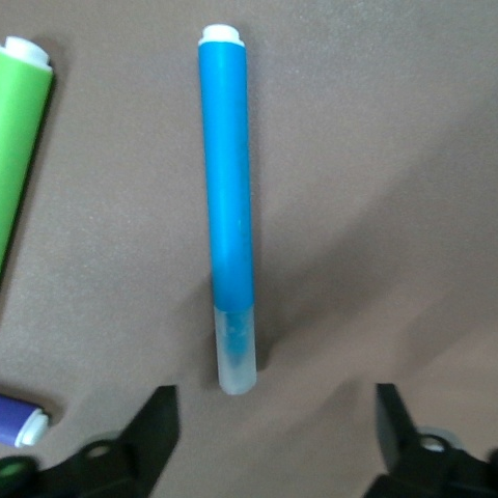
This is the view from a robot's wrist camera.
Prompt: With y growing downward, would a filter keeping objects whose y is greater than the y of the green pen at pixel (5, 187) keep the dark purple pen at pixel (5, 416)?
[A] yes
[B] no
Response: A

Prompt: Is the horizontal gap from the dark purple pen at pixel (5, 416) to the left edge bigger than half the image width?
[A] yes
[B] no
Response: B

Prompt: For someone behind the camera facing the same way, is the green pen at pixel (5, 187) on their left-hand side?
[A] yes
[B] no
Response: A

